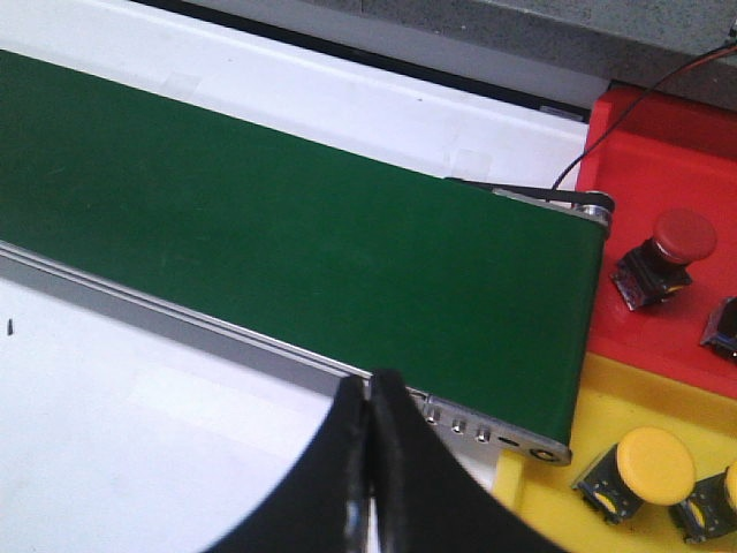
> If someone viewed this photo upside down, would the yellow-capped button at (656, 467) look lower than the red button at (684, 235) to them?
no
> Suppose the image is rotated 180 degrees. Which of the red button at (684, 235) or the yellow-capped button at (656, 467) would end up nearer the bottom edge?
the red button
